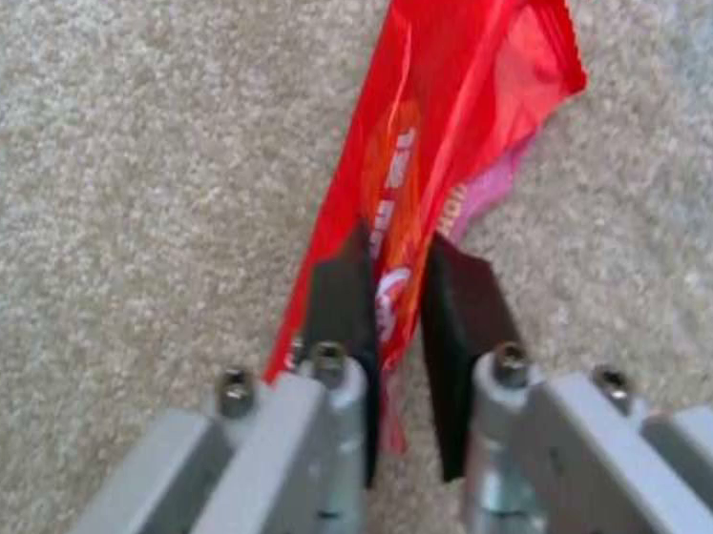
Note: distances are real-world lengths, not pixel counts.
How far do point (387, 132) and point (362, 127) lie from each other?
13mm

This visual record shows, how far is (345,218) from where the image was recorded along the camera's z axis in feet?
0.441

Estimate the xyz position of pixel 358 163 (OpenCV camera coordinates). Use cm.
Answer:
(0.1, -2.3, 13.4)

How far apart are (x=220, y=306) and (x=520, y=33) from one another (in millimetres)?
114

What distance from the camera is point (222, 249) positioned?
16.3cm

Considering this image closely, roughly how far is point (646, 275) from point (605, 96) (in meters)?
0.040

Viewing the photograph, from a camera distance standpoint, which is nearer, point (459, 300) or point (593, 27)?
point (459, 300)

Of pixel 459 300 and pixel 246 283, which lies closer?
pixel 459 300

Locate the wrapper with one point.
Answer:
(457, 74)

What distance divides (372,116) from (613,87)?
0.233 ft

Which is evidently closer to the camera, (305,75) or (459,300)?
(459,300)

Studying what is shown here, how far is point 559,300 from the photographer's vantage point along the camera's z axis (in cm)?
13.2

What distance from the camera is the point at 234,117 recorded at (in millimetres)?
168

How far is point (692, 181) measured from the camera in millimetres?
126

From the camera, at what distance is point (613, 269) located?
12.9cm

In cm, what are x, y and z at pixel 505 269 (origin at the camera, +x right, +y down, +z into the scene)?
(4.4, 0.0, 13.7)

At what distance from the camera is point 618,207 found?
130mm

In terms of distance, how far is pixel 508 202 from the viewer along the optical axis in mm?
139
